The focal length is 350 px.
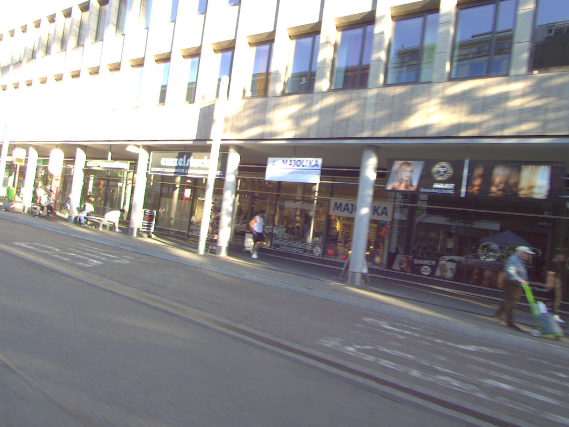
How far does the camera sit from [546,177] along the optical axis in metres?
7.70

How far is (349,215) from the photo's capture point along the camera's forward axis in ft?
44.2

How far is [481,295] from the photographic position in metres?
10.7

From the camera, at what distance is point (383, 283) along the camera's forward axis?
10877mm

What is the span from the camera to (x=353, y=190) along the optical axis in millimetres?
16948

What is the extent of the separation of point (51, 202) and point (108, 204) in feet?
12.6

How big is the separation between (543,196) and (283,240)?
31.0 ft

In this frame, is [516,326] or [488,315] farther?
[488,315]

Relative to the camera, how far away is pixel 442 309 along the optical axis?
772 cm

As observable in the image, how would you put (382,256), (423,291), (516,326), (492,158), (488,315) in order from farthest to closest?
1. (382,256)
2. (423,291)
3. (492,158)
4. (488,315)
5. (516,326)

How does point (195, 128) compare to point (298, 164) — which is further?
point (195, 128)

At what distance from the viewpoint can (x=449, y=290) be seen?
11263mm

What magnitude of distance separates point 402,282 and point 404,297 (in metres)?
3.21

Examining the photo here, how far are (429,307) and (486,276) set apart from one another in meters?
4.27

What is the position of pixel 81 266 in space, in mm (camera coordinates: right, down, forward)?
(-4722, 1190, 8349)

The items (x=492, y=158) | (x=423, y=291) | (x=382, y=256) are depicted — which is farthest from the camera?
(x=382, y=256)

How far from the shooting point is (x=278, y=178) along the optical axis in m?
11.6

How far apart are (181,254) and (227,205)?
231 cm

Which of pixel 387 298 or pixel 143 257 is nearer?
pixel 387 298

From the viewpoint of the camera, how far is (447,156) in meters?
9.90

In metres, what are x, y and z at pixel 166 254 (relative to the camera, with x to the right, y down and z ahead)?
(-3.55, 1.21, 10.72)

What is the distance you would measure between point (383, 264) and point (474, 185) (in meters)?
4.89

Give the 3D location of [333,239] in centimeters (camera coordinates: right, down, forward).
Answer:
(194, 98, 1381)
